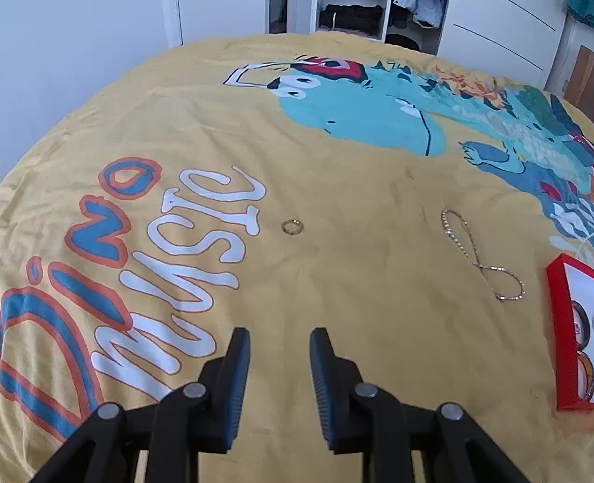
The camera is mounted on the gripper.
How much extra distance from the camera does the spot at pixel (158, 41) have compared with the spot at pixel (402, 322)? In inches, please. Tell me briefly.
Around 53 inches deeper.
Estimate the distance from the camera to the spot at pixel (107, 147). In inches, please. Tell me briefly.
Somewhere near 15 inches.
The spot at pixel (402, 322) to the spot at pixel (107, 147), how far? In inches, please. Tell me briefly.
About 20 inches apart.
